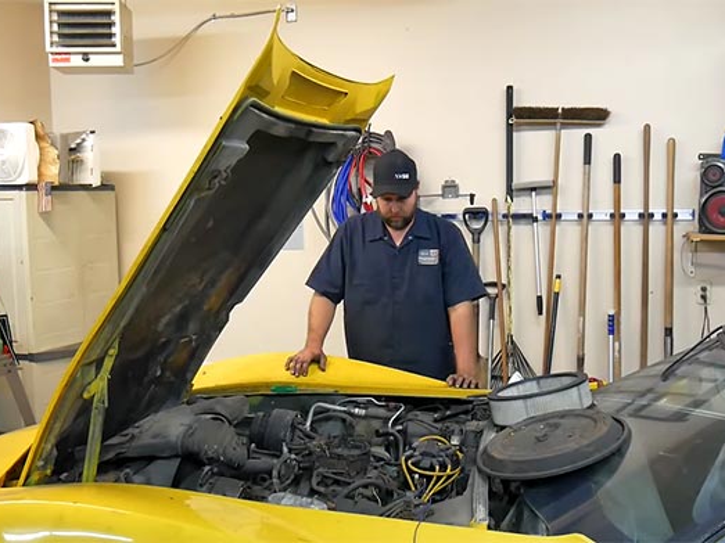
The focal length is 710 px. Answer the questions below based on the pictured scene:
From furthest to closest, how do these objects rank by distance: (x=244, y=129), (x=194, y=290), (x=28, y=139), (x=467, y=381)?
(x=28, y=139), (x=467, y=381), (x=194, y=290), (x=244, y=129)

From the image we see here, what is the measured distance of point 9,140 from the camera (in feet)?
12.1

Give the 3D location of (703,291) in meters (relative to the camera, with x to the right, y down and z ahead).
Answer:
(1.86, 0.11, 3.84)

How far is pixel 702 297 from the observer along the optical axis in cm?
384

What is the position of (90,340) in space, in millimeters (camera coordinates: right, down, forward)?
(-498, 126, 1314)

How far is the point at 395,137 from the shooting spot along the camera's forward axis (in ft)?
13.5

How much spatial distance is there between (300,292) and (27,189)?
1.59 m

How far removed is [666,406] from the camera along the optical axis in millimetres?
1531

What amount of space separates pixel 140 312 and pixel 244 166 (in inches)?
14.4

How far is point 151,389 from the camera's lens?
1.77m

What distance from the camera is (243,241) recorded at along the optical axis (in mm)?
1632

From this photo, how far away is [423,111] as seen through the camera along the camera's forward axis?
161 inches

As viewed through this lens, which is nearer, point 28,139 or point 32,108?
point 28,139

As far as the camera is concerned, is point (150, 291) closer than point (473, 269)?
Yes

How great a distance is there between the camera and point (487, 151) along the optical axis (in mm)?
4012

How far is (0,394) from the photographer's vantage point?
3774 millimetres

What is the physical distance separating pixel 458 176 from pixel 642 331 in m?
1.33

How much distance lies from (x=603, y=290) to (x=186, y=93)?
2.75 meters

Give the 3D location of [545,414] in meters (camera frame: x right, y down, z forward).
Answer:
(0.41, 0.32, 1.60)

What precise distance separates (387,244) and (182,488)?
1496 mm

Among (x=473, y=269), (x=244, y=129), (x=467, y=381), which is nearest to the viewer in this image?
(x=244, y=129)

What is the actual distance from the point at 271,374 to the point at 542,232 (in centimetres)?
224

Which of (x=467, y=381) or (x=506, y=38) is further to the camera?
(x=506, y=38)
